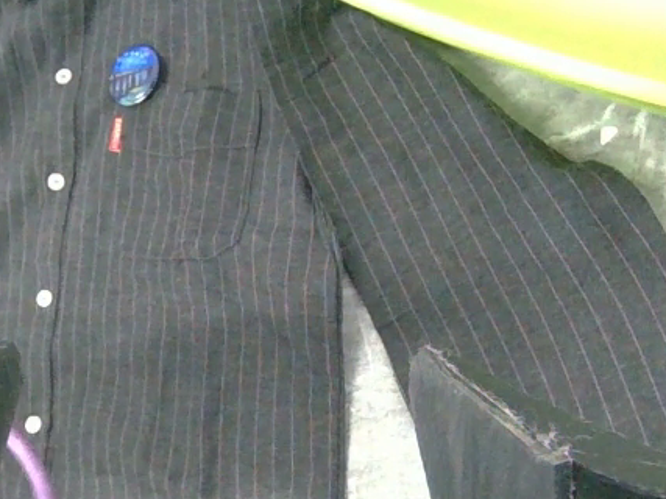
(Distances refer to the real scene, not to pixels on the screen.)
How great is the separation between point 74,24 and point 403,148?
0.27 meters

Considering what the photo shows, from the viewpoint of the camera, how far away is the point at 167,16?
1.508 feet

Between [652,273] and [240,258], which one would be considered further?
[240,258]

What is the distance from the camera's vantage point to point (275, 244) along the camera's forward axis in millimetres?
402

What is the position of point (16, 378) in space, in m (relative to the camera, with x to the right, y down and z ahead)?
(-0.071, 0.029, 0.142)

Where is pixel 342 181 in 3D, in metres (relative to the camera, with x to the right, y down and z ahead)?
(0.004, -0.039, 0.396)

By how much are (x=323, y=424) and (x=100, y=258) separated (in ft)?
0.63

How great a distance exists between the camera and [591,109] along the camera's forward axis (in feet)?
1.23

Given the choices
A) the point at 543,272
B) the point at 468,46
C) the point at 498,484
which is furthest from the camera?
the point at 543,272

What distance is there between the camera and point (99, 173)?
1.510 ft

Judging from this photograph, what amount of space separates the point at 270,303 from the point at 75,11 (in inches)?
10.61

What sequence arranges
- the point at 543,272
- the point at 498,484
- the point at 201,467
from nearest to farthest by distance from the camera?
the point at 498,484
the point at 543,272
the point at 201,467

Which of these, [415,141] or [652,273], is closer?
[652,273]

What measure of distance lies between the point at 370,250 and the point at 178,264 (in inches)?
4.90

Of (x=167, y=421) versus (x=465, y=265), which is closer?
(x=465, y=265)

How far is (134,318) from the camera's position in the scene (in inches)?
17.21

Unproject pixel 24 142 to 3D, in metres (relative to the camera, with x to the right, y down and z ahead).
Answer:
(-0.232, -0.081, 0.484)

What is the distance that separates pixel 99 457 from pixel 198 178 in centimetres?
19.5

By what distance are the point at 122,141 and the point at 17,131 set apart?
0.313 ft

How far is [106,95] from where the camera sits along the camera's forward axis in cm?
47.1

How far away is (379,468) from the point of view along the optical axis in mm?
377

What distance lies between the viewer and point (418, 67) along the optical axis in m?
0.38

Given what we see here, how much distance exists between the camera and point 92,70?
1.568 feet
